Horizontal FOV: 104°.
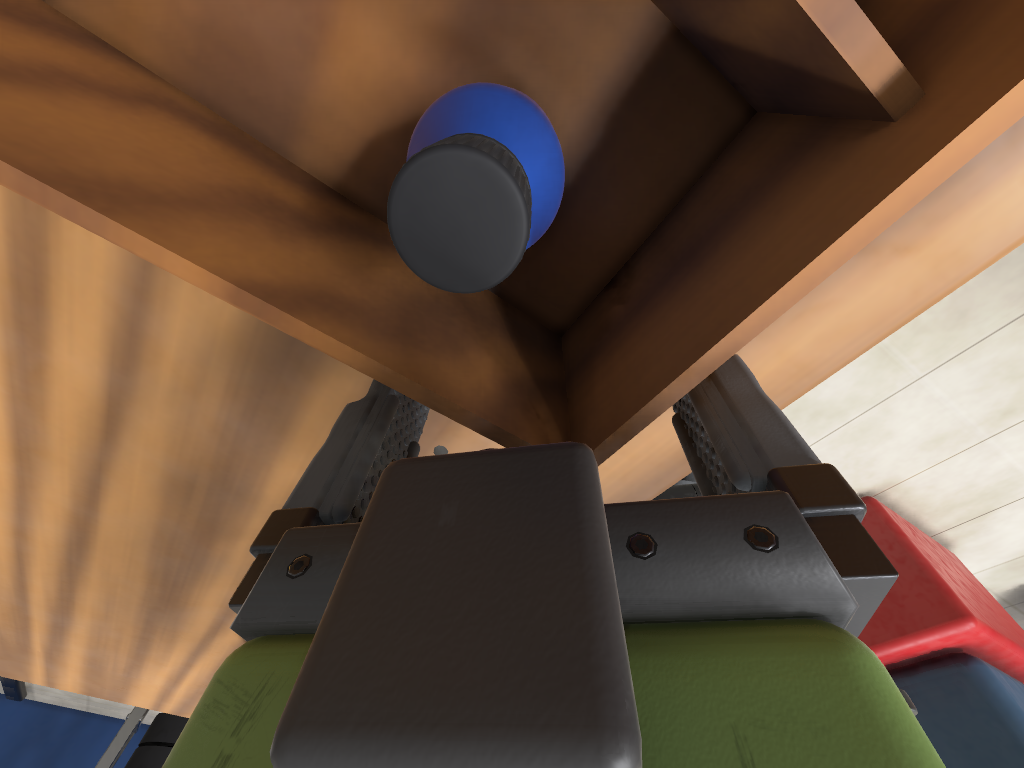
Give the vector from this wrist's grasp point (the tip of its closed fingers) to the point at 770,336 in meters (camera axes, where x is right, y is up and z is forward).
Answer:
(0.101, 0.013, 0.013)

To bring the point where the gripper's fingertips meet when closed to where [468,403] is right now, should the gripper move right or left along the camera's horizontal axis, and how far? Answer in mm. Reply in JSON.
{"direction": "left", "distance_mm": 20}

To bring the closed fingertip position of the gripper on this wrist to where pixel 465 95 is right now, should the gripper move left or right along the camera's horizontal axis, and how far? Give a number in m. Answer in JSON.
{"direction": "left", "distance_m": 0.019}

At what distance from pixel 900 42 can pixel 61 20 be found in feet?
0.689

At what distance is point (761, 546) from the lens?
0.060 metres

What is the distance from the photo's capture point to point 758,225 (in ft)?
0.303

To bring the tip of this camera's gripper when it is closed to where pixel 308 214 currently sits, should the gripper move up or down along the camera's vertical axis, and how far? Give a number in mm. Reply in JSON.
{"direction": "up", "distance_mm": 43}

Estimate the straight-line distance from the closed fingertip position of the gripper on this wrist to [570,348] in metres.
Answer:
0.015

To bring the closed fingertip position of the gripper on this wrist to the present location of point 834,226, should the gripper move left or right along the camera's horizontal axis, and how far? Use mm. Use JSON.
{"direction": "right", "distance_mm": 50}

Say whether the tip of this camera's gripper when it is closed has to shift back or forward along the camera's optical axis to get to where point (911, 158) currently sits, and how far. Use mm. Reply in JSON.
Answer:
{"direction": "back", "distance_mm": 91}

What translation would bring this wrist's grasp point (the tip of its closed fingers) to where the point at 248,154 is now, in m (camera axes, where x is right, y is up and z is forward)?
(-0.089, 0.062, -0.037)

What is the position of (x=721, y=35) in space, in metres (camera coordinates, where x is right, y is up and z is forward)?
(0.049, 0.082, 0.094)

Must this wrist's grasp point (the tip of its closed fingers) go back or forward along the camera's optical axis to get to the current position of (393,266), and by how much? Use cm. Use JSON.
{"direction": "back", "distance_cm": 3.2}

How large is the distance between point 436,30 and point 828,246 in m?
0.115

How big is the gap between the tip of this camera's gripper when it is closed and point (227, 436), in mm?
184

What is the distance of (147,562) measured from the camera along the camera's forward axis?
1.015 feet

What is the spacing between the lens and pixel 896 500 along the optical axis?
1.458 metres

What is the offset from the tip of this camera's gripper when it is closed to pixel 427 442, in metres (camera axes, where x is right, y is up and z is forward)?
(-0.055, -0.039, 0.060)

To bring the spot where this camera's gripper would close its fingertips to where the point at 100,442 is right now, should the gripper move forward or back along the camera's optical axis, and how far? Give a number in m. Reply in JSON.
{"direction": "forward", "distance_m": 0.074}
